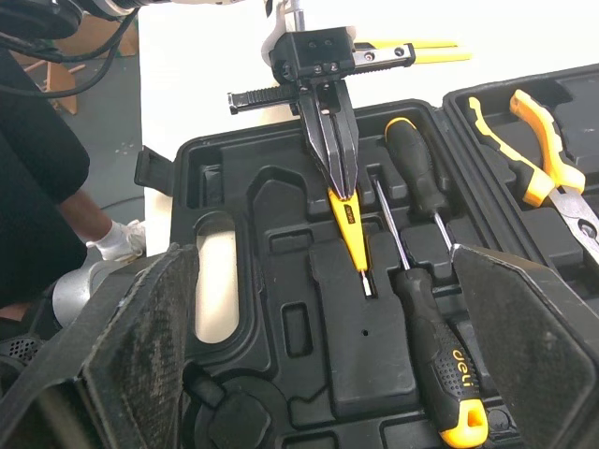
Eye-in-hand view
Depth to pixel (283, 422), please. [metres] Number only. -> 0.173
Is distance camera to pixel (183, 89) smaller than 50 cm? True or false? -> True.
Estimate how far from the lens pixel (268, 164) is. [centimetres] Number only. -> 26.3
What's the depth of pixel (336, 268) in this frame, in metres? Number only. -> 0.213
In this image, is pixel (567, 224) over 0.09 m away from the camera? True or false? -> True.
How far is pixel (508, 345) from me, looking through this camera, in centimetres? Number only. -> 7.5
